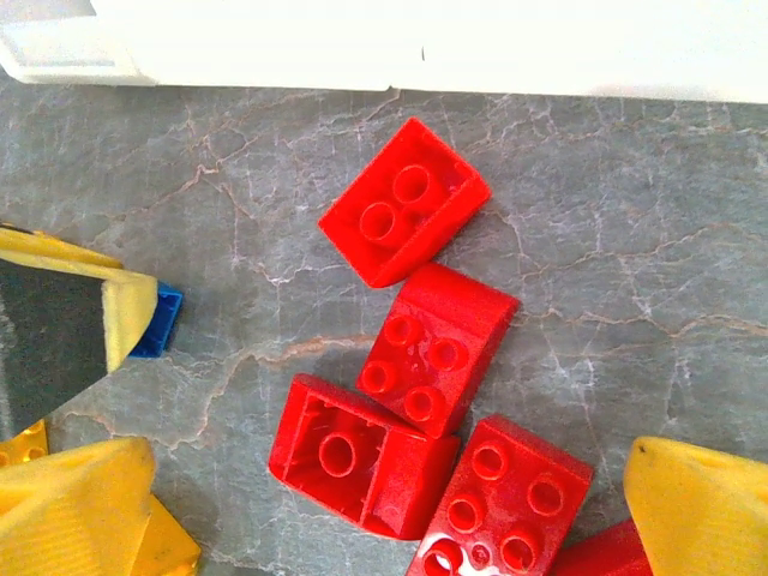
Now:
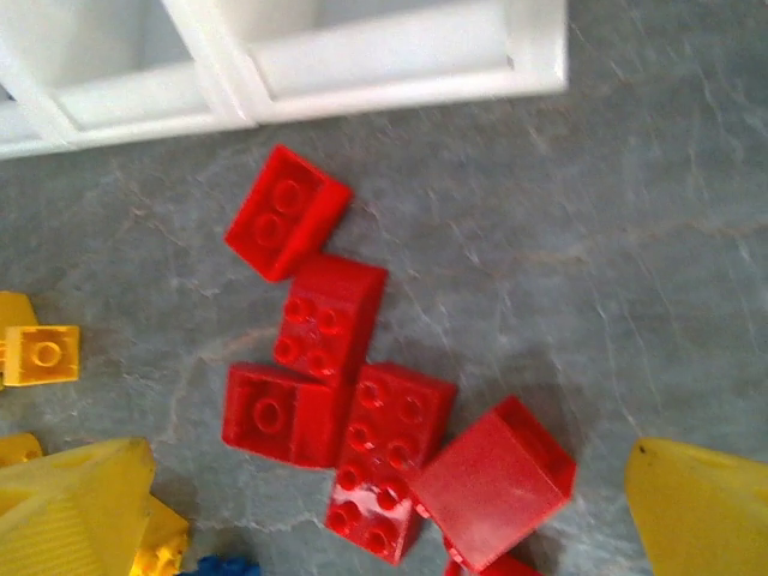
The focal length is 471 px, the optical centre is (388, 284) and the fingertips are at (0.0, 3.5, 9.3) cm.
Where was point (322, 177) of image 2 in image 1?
[467, 169]
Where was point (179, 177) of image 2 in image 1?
[263, 138]
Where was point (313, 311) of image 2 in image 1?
[422, 335]
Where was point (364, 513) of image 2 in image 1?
out of view
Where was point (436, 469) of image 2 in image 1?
out of view
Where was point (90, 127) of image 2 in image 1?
[175, 61]
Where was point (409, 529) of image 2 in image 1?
out of view
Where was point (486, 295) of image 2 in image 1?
[656, 360]
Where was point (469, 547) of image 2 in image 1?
out of view
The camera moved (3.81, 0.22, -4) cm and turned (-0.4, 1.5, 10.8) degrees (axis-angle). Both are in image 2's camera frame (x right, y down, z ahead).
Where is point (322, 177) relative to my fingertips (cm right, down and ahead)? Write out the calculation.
In image 1: (467, 169)
Lens distortion: small
Corrected for the turn = (467, 169) rotated by (0.4, -1.5, -10.8) degrees = (431, 154)
Disparity in x = 431 - 322 = 109 px
Pixels from centre = 431 - 388 = 43 px
Depth = (focal length × move right - pixels from centre × move ahead) / disparity = (471 × 3.81 - 43 × (-4)) / 109 = (1794.51 - (-172)) / 109 = 1966.51 / 109 = 18.0 cm
Right of the camera = (x - centre x) × depth / focal length = (322 - 388) × 18.0 / 471 = -2.5 cm
Down from the camera = (y - centre y) × depth / focal length = (177 - 284) × 18.0 / 471 = -4.1 cm
From the fingertips = (right, down, depth) - fingertips = (-2.5, -4.1, 18.0) - (0.0, 3.5, 9.3) = (-2.5, -7.6, 8.7) cm
If I closed now, would that point be between the fingertips? no
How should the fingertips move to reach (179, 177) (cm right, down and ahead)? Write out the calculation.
In image 1: (263, 138)
Lens distortion: small
Corrected for the turn = (263, 138) rotated by (0.4, -1.5, -10.8) degrees = (224, 161)
Disparity in x = 224 - 179 = 45 px
Pixels from centre = 224 - 388 = -164 px
Depth = (focal length × move right - pixels from centre × move ahead) / disparity = (471 × 3.81 - (-164) × (-4)) / 45 = (1794.51 - 656) / 45 = 1138.51 / 45 = 25.3 cm
Right of the camera ≈ -11.4 cm
Down from the camera ≈ -5.8 cm
From the fingertips = (right, down, depth) - fingertips = (-11.4, -5.8, 25.3) - (0.0, 3.5, 9.3) = (-11.4, -9.3, 16.0) cm
If I closed now, would that point be between the fingertips? no
